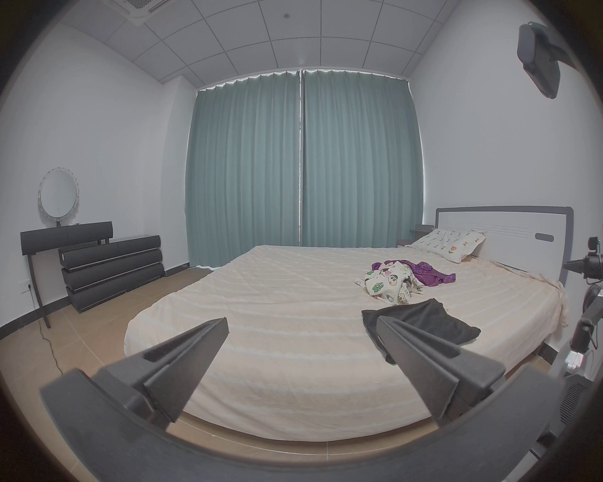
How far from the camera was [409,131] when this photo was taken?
1.690 metres

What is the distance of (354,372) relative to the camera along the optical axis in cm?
26.6

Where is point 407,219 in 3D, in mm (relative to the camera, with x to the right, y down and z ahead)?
(1407, -285, 1901)

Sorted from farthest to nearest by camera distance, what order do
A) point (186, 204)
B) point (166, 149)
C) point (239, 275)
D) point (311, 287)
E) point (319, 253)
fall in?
1. point (186, 204)
2. point (166, 149)
3. point (319, 253)
4. point (239, 275)
5. point (311, 287)

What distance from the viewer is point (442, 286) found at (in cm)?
60.4

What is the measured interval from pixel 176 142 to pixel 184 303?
7.838ft

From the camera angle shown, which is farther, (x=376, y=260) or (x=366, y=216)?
(x=366, y=216)

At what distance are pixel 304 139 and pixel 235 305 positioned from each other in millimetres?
2012

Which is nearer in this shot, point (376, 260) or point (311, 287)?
point (311, 287)

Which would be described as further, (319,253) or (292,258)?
(319,253)

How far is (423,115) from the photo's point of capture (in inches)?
58.56

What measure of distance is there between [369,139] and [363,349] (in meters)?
2.243

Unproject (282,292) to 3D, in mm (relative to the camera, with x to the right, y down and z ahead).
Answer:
(-73, 200, 617)

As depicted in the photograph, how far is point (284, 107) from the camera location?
1.778m

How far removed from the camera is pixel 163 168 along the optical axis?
1567 mm

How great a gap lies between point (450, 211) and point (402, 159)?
922 millimetres

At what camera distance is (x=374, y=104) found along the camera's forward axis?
5.535 feet

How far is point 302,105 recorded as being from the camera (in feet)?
5.774

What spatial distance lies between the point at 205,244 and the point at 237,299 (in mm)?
1934

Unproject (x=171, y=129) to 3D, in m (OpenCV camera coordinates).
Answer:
(-1.734, -1.504, 1.543)

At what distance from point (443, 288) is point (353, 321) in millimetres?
521

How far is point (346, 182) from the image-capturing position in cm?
187.6

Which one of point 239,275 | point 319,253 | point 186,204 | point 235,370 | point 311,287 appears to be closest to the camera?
point 235,370
